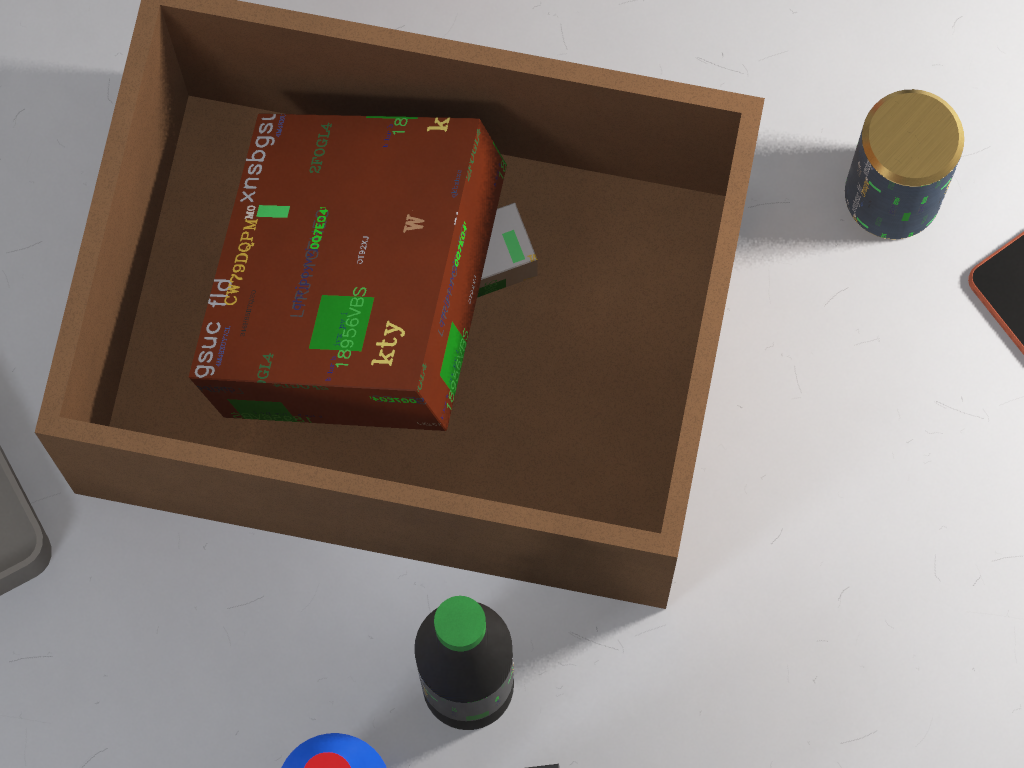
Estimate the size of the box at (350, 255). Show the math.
Physical size ≈ 20.6 cm
Edge pixels: (313, 422), (382, 116)
Size in pixels = sqrt((382 - 313)^2 + (422 - 116)^2) = 314 px
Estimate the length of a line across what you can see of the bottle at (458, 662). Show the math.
Physical size ≈ 5.8 cm
Edge pixels: (417, 665), (512, 660)
Size in pixels = sqrt((512 - 417)^2 + (665 - 660)^2) = 95 px
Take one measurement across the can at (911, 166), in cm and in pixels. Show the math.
Physical size ≈ 6.4 cm
Edge pixels: (856, 148), (950, 179)
Size in pixels = sqrt((950 - 856)^2 + (179 - 148)^2) = 99 px
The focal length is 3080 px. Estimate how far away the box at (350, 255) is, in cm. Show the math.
Distance = focal length * physical size / size in pixels = 3080 * 20.6 / 314 = 202.1 cm
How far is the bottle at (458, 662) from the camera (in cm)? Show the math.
Distance = focal length * physical size / size in pixels = 3080 * 5.8 / 95 = 188.0 cm
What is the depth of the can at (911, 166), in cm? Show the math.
Distance = focal length * physical size / size in pixels = 3080 * 6.4 / 99 = 199.1 cm
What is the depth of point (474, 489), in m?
2.045
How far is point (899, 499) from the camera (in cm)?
204.5
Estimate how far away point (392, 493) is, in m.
1.874
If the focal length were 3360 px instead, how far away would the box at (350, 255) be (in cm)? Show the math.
Distance = focal length * physical size / size in pixels = 3360 * 20.6 / 314 = 220.4 cm
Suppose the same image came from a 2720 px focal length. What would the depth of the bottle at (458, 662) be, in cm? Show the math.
Distance = focal length * physical size / size in pixels = 2720 * 5.8 / 95 = 166.1 cm
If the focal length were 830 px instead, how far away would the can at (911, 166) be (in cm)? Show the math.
Distance = focal length * physical size / size in pixels = 830 * 6.4 / 99 = 53.7 cm
